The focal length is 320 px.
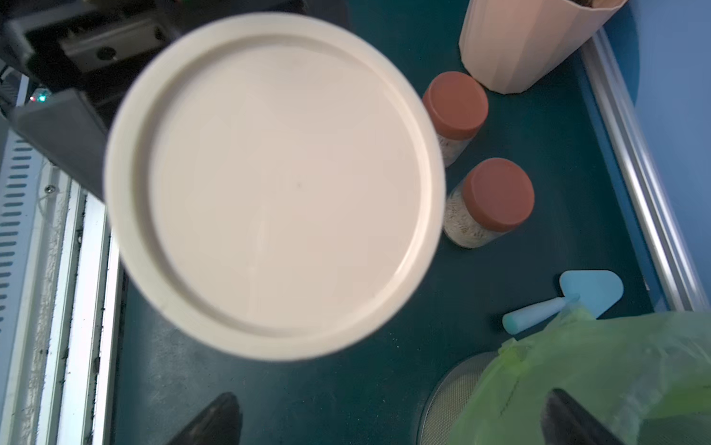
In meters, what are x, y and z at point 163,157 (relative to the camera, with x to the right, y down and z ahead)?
(-0.044, -0.014, 0.079)

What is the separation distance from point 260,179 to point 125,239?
3.2cm

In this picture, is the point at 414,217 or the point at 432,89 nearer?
the point at 414,217

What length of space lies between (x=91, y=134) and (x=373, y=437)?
0.387m

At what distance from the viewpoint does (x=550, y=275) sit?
456mm

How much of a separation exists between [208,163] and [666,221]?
60.1 centimetres

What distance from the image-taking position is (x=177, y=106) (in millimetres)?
79

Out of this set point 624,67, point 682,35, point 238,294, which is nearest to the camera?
point 238,294

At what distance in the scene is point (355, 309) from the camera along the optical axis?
81 millimetres

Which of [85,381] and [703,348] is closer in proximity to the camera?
[703,348]

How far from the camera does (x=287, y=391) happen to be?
38.1cm

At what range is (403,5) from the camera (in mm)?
589

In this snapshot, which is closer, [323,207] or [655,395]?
[323,207]

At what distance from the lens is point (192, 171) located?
0.079 m

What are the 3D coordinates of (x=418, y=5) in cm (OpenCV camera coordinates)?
(11.9, -37.5, 59.4)

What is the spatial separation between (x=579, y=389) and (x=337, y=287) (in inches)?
7.29

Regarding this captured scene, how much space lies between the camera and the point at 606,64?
0.497 m

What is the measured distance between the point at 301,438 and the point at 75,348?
26.4 cm

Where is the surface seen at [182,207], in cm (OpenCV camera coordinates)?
(-4.0, -0.3, 7.9)

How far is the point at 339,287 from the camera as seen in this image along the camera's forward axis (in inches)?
3.21

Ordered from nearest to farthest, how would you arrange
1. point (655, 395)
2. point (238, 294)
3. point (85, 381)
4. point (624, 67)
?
point (238, 294)
point (655, 395)
point (85, 381)
point (624, 67)

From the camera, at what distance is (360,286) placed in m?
0.082

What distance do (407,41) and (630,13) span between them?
1.171 ft
